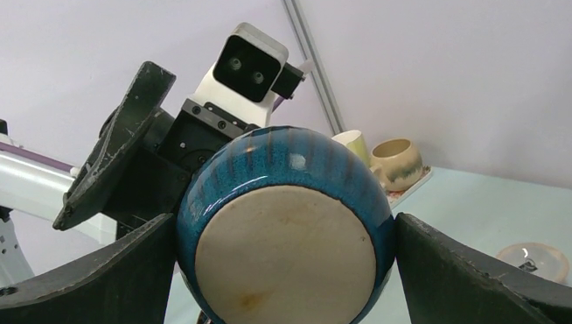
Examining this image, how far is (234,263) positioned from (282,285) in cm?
1.7

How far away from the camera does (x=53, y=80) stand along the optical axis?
2.455ft

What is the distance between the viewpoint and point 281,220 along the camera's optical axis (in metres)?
0.118

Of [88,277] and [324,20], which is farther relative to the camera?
[324,20]

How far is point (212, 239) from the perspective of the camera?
119mm

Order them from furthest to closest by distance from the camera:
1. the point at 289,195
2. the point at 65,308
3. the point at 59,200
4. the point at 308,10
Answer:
the point at 308,10 > the point at 59,200 > the point at 289,195 > the point at 65,308

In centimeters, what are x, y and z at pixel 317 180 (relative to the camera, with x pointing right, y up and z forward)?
(1.0, -0.6, 11.9)

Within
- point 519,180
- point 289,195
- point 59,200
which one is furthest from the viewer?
point 519,180

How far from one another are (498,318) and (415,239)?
4.9 cm

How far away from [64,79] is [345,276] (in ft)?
2.665

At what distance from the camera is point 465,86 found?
65.8cm

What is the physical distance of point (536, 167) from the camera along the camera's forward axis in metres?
0.617

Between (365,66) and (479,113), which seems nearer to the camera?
(479,113)

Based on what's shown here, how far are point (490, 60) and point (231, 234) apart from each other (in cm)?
61.6

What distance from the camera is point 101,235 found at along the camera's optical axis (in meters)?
0.348

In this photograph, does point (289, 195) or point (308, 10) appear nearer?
point (289, 195)

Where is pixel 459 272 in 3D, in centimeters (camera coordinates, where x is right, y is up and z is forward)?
(4.3, -2.7, 9.1)

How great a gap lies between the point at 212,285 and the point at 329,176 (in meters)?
0.052

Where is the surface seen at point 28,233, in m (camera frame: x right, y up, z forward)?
(-0.526, -0.146, 0.759)

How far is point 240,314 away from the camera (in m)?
0.123

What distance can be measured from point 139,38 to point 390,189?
2.017 ft

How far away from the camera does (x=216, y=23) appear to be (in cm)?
88.2

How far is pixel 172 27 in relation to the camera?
33.01 inches
